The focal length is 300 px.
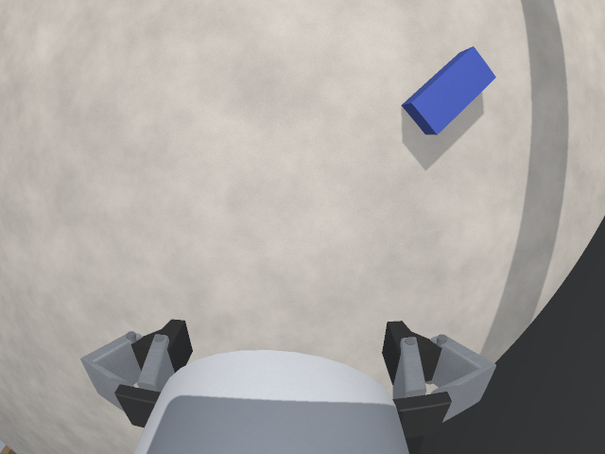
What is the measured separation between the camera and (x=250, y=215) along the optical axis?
0.21 meters

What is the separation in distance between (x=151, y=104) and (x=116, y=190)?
7.2 cm

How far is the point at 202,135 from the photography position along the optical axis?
19.7 centimetres

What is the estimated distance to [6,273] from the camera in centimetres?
23.1

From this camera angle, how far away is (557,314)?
0.43 m

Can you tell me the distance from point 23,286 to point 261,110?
32.3cm

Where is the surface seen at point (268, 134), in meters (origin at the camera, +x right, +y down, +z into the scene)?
(-0.023, -0.062, 0.197)

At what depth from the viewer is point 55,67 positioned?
0.17 m

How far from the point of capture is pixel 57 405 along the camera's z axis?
29.9 cm

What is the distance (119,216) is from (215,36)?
154 mm

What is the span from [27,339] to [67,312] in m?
0.12

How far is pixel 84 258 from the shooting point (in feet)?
0.74

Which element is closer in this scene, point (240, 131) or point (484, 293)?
point (240, 131)

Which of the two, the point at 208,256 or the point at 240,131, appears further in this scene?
the point at 208,256

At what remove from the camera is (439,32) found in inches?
6.84

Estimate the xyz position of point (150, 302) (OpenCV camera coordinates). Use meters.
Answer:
(-0.131, 0.065, 0.236)

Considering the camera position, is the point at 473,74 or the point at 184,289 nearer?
the point at 473,74

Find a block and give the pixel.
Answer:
(449,92)
